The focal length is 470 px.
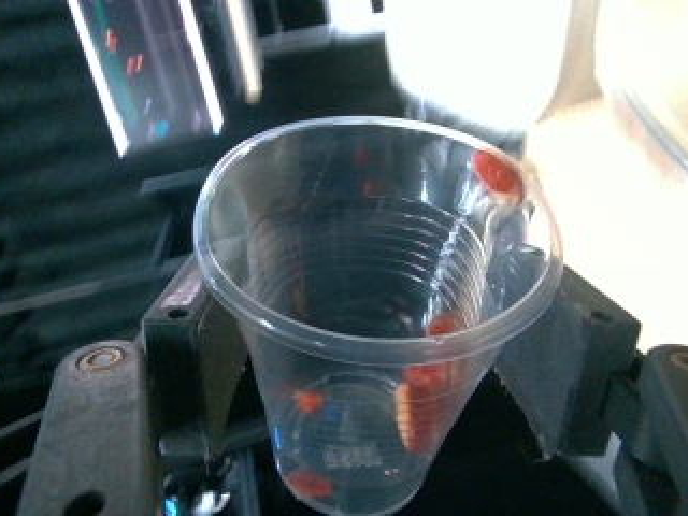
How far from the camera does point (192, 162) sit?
1.990 meters

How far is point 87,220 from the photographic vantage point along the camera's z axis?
201.6 centimetres

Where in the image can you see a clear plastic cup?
(375, 323)

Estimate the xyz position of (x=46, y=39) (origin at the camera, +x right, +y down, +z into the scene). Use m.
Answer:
(-1.115, -0.818, 1.689)

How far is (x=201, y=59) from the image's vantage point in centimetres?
161.2

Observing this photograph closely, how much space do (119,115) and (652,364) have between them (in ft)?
6.083

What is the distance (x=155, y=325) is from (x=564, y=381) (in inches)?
2.81

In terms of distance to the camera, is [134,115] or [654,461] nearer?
[654,461]

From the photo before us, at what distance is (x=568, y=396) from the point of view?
0.084 meters

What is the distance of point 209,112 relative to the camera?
5.512ft

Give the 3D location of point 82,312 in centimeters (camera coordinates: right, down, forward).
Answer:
(-126.9, 26.7, 220.7)

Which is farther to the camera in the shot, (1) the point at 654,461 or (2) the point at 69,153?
(2) the point at 69,153

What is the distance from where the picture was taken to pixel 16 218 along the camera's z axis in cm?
196.5

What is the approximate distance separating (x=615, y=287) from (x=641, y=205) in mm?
73

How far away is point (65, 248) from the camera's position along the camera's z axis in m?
2.054

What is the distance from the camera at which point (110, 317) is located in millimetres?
2236

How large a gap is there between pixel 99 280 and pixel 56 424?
236.7 centimetres
